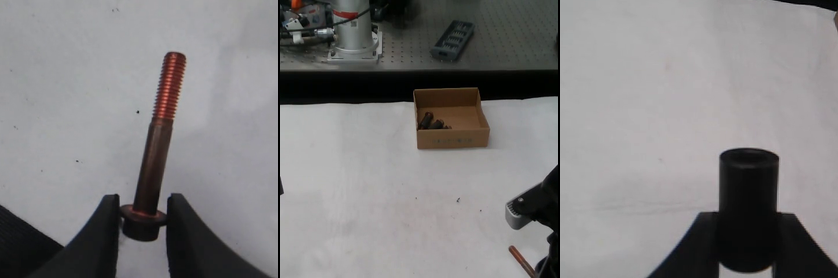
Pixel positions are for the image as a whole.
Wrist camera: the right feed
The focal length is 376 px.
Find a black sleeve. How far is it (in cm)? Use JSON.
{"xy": [747, 200], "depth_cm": 10.8}
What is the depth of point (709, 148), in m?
0.334
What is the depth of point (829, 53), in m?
0.459
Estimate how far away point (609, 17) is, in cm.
39.1
